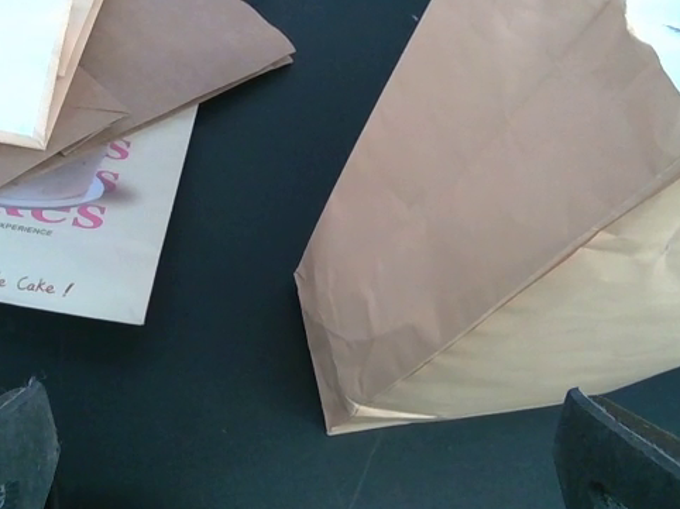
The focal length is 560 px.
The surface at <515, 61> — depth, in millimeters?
About 172 mm.
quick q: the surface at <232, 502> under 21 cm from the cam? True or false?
False.
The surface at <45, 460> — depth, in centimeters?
About 9.0 cm.
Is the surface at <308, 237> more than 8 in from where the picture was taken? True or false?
True.
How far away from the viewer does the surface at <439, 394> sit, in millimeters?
About 284 mm.
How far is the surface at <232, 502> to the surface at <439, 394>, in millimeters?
About 127 mm.
